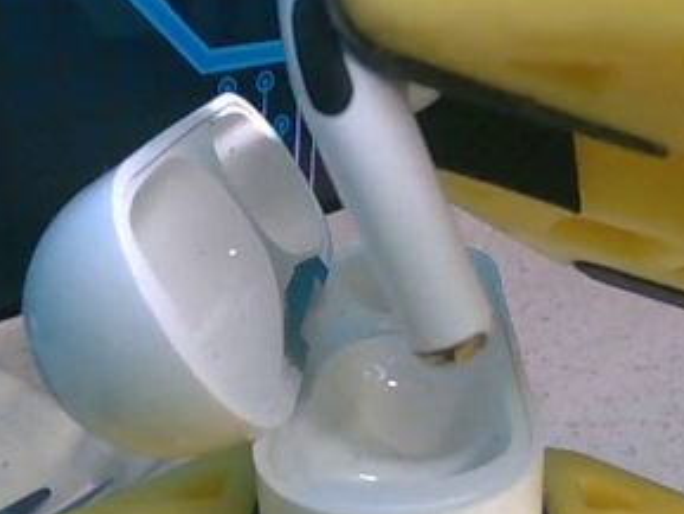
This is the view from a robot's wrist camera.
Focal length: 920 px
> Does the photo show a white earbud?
Yes
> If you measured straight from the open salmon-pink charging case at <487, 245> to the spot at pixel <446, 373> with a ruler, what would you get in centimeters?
Open salmon-pink charging case not visible
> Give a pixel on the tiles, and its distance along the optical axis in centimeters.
Not in this picture
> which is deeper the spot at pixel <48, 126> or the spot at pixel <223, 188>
The spot at pixel <48, 126>
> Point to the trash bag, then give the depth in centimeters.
Can't see any trash bag
